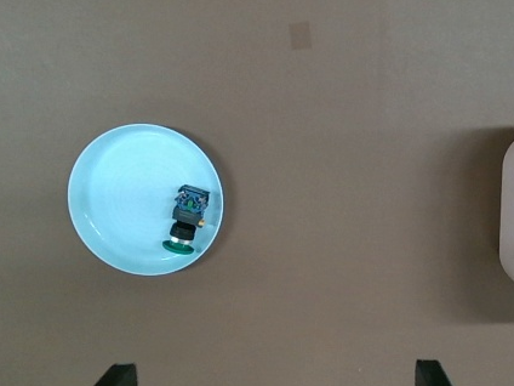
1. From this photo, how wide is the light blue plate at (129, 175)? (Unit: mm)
184 millimeters
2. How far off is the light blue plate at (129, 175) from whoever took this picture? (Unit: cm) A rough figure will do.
57 centimeters
